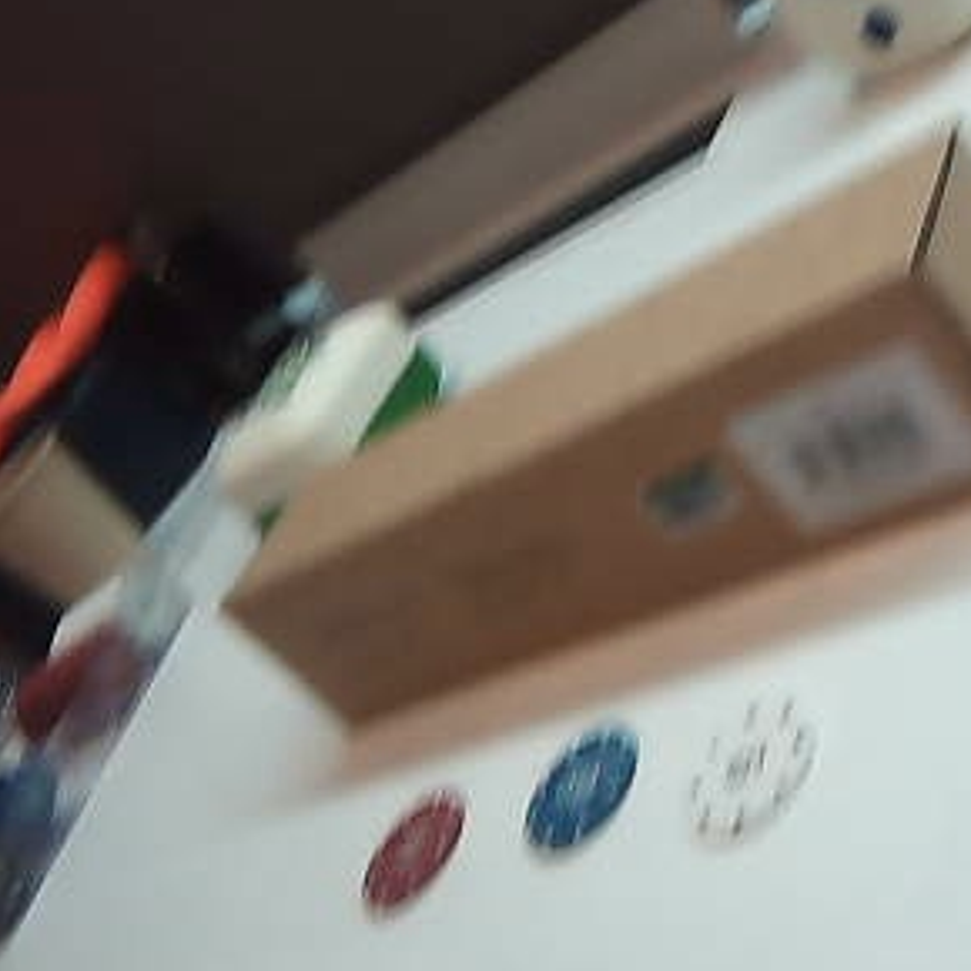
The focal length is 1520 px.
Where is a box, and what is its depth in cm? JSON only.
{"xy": [872, 366], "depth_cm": 36.8}
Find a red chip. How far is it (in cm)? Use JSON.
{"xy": [416, 845], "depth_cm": 45.2}
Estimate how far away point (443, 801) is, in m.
0.460
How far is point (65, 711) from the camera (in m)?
0.719
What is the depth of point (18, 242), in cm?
112.5
